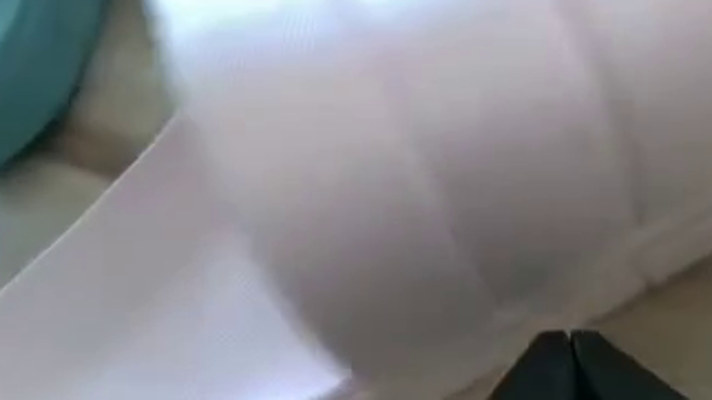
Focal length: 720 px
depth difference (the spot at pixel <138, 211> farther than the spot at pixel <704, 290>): 10.1 cm.
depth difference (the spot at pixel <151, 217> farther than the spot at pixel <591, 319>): 8.6 cm.
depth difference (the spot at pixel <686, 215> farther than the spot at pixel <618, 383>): 3.1 cm.
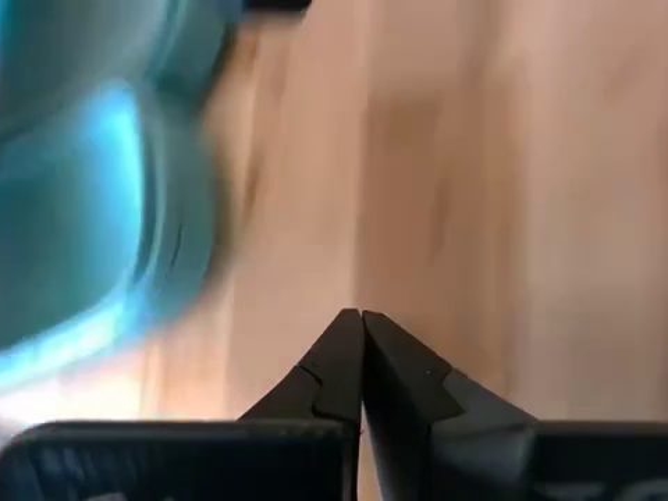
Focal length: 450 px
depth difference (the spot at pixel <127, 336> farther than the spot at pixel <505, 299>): 4.3 cm.
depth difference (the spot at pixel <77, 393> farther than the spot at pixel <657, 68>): 7.3 cm.
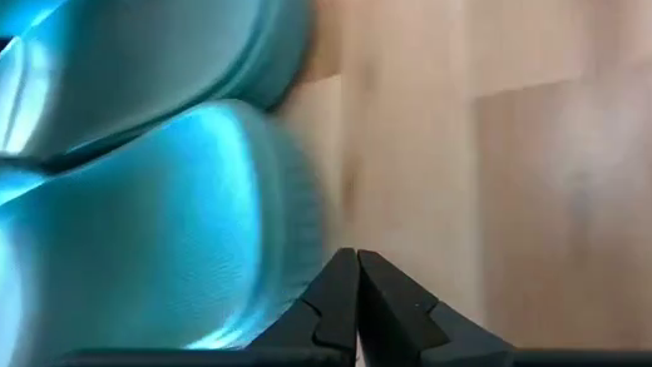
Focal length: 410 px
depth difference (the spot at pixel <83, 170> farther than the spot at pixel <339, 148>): 3.2 cm.
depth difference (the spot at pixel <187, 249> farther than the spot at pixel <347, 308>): 6.6 cm.
